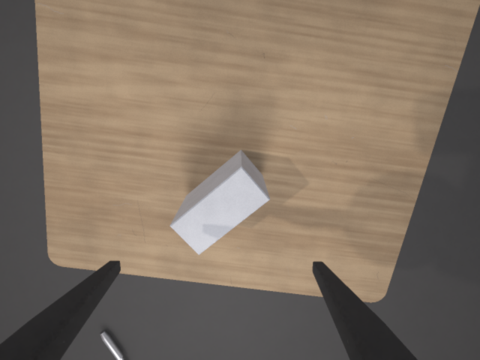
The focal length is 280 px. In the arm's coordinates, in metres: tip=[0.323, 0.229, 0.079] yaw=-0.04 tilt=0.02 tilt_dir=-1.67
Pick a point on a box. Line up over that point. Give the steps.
Box: at (220, 202)
Where the gripper would land: (223, 218)
Offset right in the picture ≈ -0.001 m
Offset up in the picture ≈ 0.011 m
Picture right, in the arm's axes = (cos(yaw), sin(yaw)) = (cos(-0.04), sin(-0.04)) = (0.999, -0.040)
Picture up, in the arm's axes = (-sin(yaw), cos(yaw)) = (0.040, 0.999)
Move = offset right × picture right + offset up × picture up = -0.001 × (0.999, -0.040) + 0.011 × (0.040, 0.999) = (-0.001, 0.011) m
Target = tip + move = (0.323, 0.229) + (-0.001, 0.011) = (0.322, 0.240) m
Length of the move = √((-0.001)² + 0.011²) = 0.011 m
Lined up before moving (within 0.02 m)? 0.011 < 0.02, so yes
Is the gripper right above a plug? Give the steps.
Plug: at (112, 345)
Where the gripper would land: (223, 218)
Offset right in the picture ≈ -0.119 m
Offset up in the picture ≈ -0.170 m
Picture right, in the arm's axes = (cos(yaw), sin(yaw)) = (cos(-0.04), sin(-0.04)) = (0.999, -0.040)
Picture up, in the arm's axes = (-sin(yaw), cos(yaw)) = (0.040, 0.999)
Move = offset right × picture right + offset up × picture up = -0.119 × (0.999, -0.040) + (-0.170) × (0.040, 0.999) = (-0.126, -0.165) m
Target = tip + move = (0.323, 0.229) + (-0.126, -0.165) = (0.197, 0.064) m
Length of the move = √((-0.126)² + (-0.165)²) = 0.208 m
Lined up (within 0.02 m)? 0.208 ≥ 0.02, so no
